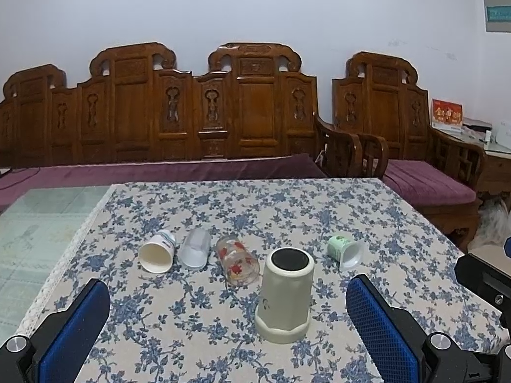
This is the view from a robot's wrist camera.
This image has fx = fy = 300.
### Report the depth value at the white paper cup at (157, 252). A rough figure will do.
579 millimeters.

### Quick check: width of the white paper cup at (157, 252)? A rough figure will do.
69 millimeters.

